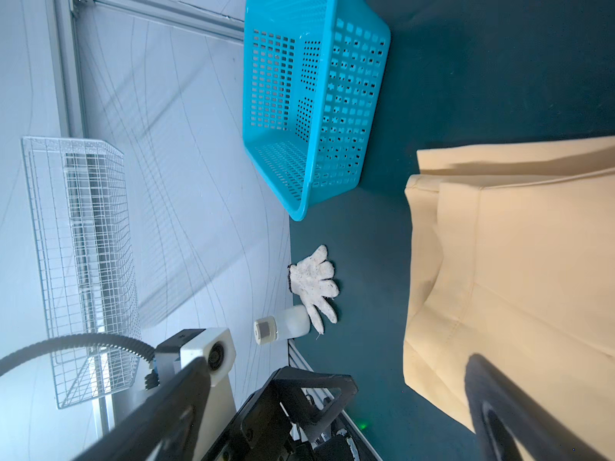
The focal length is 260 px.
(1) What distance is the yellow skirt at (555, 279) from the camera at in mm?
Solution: Looks like 165mm.
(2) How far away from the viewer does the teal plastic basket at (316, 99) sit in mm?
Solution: It's 256mm away.
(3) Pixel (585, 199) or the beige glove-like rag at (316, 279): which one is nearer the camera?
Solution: Pixel (585, 199) is in front.
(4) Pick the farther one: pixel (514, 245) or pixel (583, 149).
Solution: That's pixel (514, 245).
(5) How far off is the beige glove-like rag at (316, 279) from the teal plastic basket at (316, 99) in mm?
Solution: Best guess: 339mm.
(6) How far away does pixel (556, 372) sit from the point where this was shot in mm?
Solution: About 171mm.
